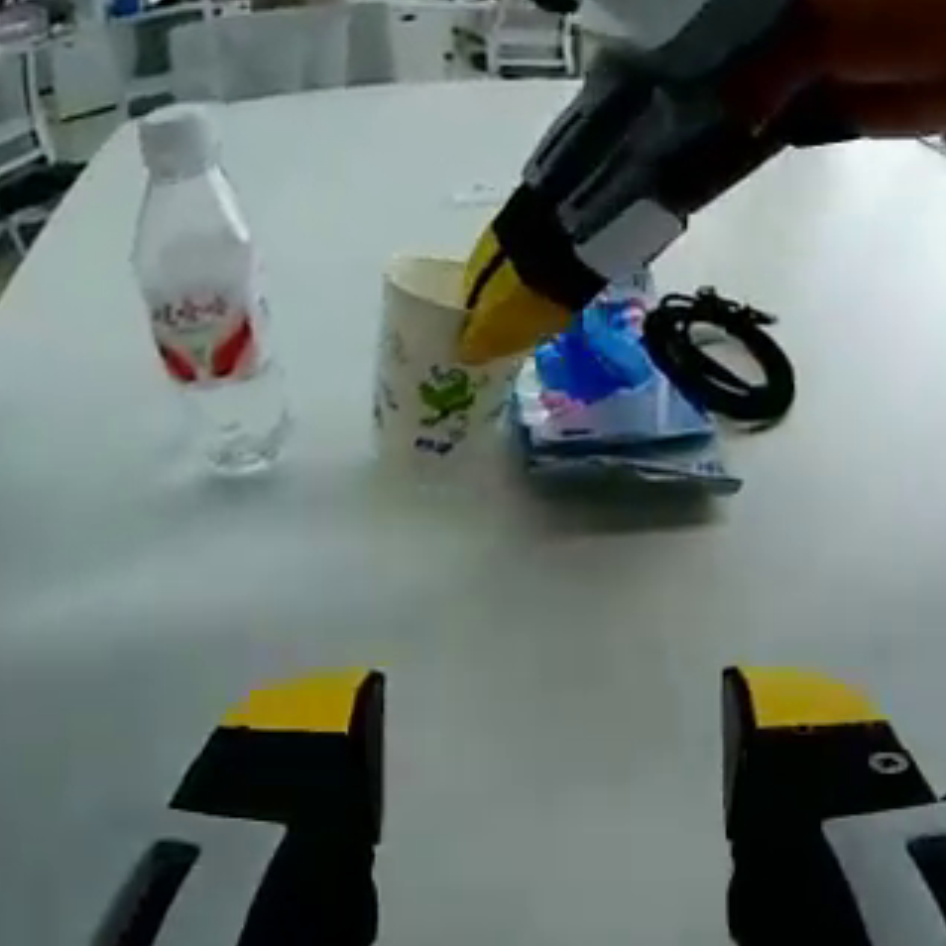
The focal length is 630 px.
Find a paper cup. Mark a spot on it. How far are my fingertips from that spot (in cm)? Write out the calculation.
Where the fingertips would meet: at (540, 642), depth ≈ 12.4 cm
Paper cup: at (438, 406), depth ≈ 25.1 cm
Ahead = object depth - fingertip depth = 25.1 - 12.4 = 12.7 cm
Right of the fingertips ≈ -4.3 cm
Down from the fingertips ≈ -4.8 cm
Distance = sqrt(ahead^2 + right^2 + down^2) = sqrt(12.7^2 + (-4.3)^2 + (-4.8)^2) = 14.2 cm
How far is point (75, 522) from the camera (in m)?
0.24
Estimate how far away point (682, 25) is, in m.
0.14
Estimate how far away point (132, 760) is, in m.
0.17
